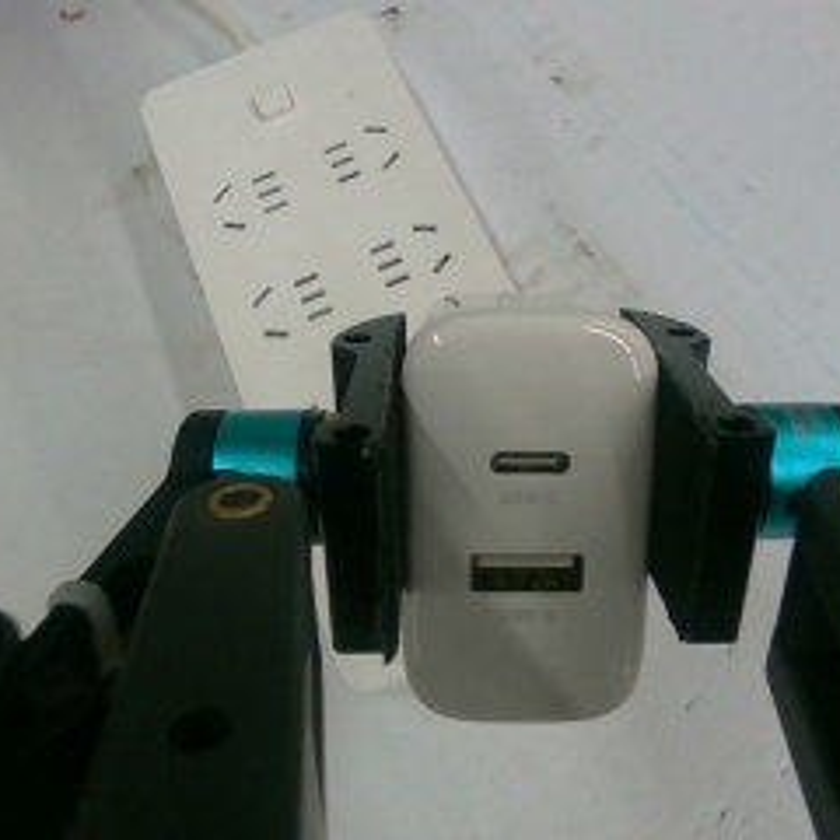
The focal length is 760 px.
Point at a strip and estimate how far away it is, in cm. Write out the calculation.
Pixel: (313, 194)
Edge pixels: (195, 267), (450, 161)
Size in pixels = √((450 - 195)² + (267 - 161)²) = 276 px
Physical size ≈ 8.7 cm
Depth = focal length · physical size / size in pixels = 760 · 8.7 / 276 = 24.0 cm
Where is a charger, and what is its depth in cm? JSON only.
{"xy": [519, 509], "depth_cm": 9.2}
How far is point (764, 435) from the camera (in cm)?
7.7
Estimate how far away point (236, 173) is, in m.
0.247
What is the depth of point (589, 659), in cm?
9.9
